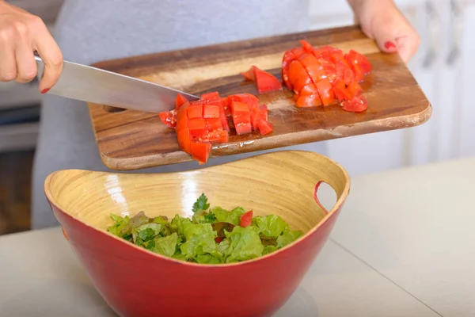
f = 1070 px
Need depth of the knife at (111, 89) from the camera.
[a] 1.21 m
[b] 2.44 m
[a]
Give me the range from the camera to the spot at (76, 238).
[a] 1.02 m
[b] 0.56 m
[a]
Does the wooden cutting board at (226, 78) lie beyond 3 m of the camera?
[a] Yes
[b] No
[b]
